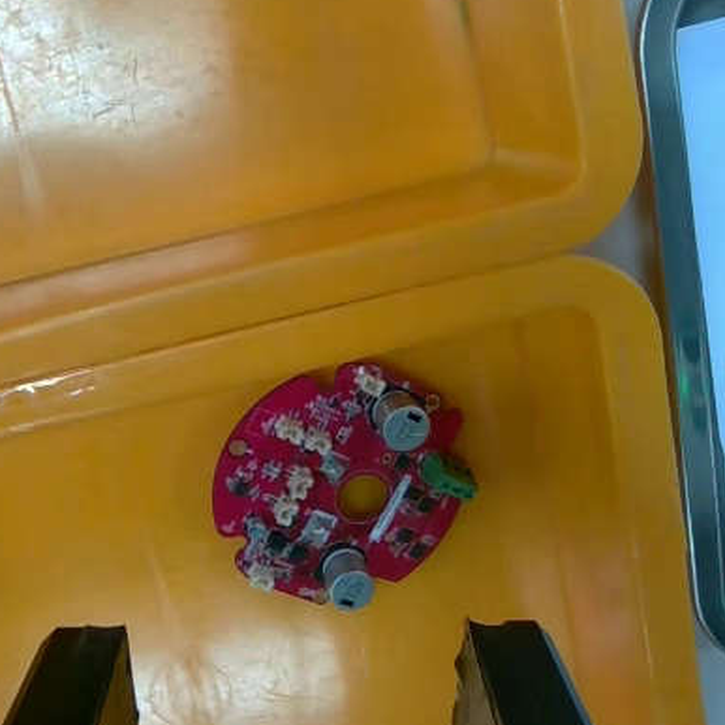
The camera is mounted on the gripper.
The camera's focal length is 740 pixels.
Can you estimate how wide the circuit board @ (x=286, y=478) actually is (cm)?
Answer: 9.3 cm.
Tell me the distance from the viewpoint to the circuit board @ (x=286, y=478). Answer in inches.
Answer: 10.1 in.
